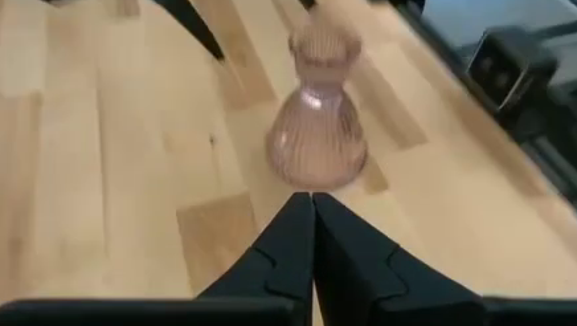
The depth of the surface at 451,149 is 31cm.
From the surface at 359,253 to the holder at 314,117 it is 20cm.
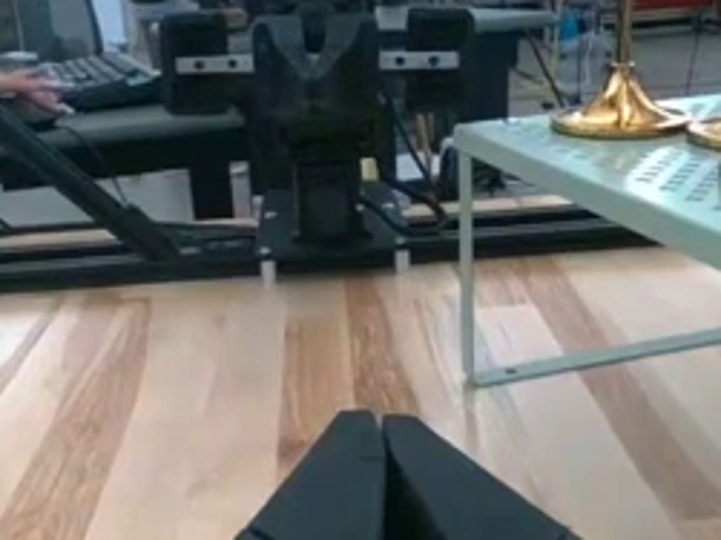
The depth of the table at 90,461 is 48cm.
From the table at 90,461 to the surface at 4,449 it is 6cm.
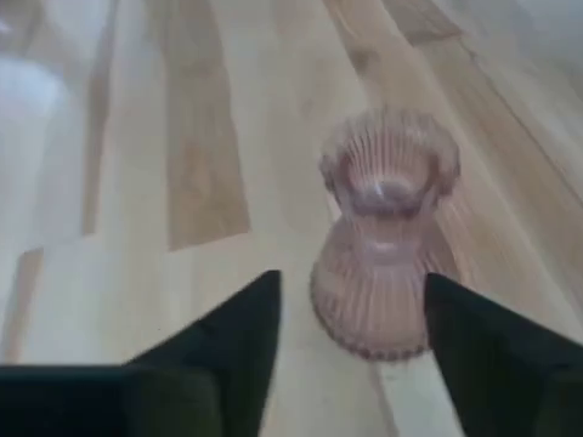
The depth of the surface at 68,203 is 25cm.
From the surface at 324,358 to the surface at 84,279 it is 14cm.
